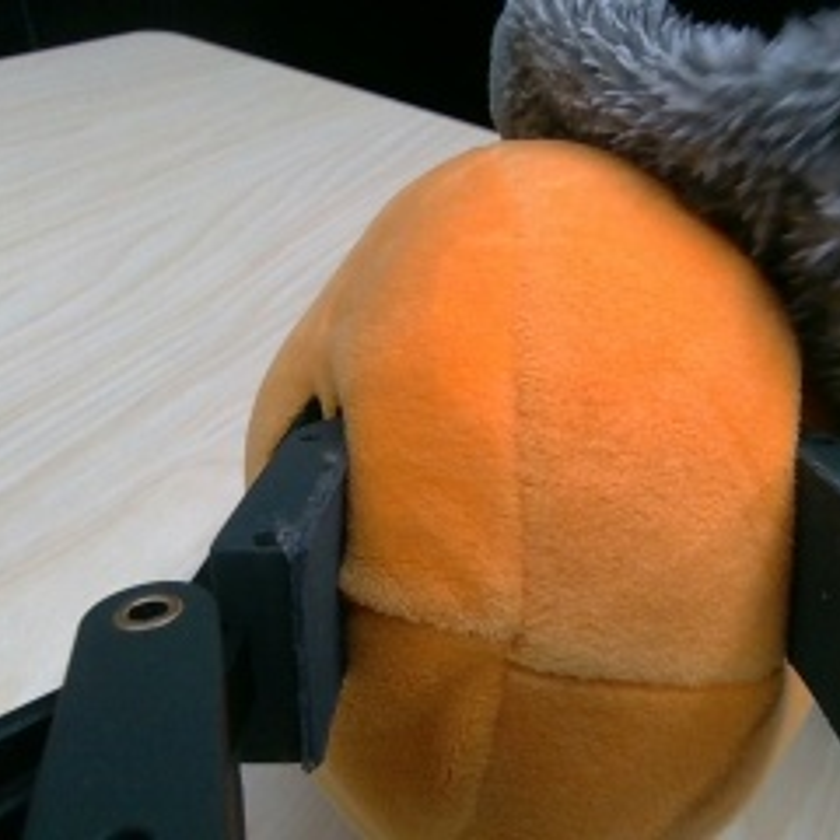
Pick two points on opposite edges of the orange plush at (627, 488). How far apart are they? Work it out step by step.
Actual size ~ 5.0 cm
Edges: (351, 492), (792, 487)
Apparent size = sqrt((792 - 351)**2 + (492 - 487)**2) = 441 px
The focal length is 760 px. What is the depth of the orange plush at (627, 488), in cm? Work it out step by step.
Distance from the camera = focal length * actual size / apparent size = 760 * 5.0 / 441 = 8.6 cm
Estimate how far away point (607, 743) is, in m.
0.081
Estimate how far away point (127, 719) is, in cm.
5.4
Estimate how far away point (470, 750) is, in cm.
8.0
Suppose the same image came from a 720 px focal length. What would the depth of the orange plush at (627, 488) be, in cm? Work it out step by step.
Distance from the camera = focal length * actual size / apparent size = 720 * 5.0 / 441 = 8.2 cm
